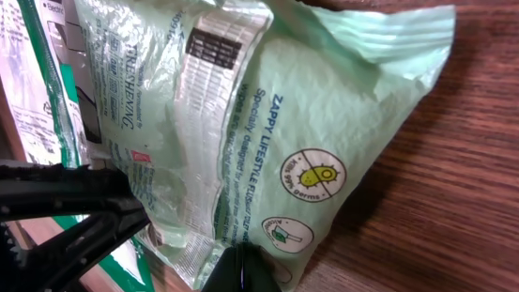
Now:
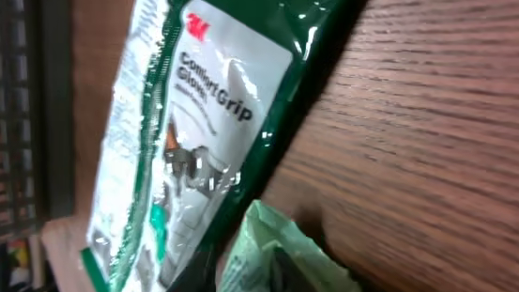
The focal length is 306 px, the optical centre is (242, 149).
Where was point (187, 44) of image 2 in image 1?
out of view
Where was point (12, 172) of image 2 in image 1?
out of view
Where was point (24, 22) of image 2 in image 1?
out of view
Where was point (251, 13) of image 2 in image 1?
out of view
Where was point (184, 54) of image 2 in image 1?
out of view
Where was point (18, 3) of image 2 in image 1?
out of view
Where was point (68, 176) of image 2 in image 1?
out of view
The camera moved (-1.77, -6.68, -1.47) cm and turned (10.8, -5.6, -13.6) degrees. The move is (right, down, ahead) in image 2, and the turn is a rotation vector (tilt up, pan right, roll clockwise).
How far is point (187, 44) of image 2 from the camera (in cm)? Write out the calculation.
Same point in image 1: out of view, so can't triangulate
Depth by eye ≈ 13.0 cm
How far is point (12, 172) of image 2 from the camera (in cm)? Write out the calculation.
Same point in image 1: out of view, so can't triangulate
Depth by eye ≈ 35.4 cm
